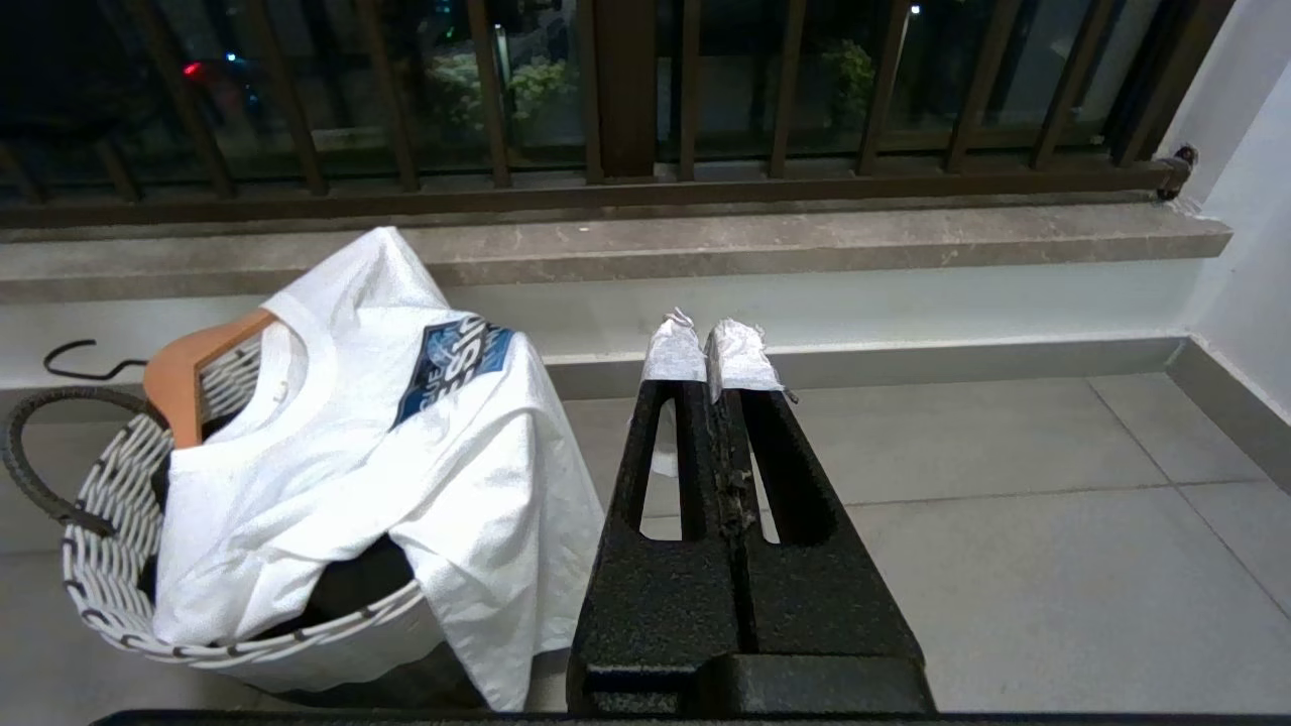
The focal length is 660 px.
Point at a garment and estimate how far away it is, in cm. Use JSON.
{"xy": [400, 437], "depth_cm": 50.6}
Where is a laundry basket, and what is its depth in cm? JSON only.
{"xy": [374, 661], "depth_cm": 47.7}
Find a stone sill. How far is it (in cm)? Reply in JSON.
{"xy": [204, 265], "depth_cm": 84.9}
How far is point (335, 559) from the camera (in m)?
0.461
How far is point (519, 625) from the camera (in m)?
0.518
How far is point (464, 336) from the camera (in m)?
0.594
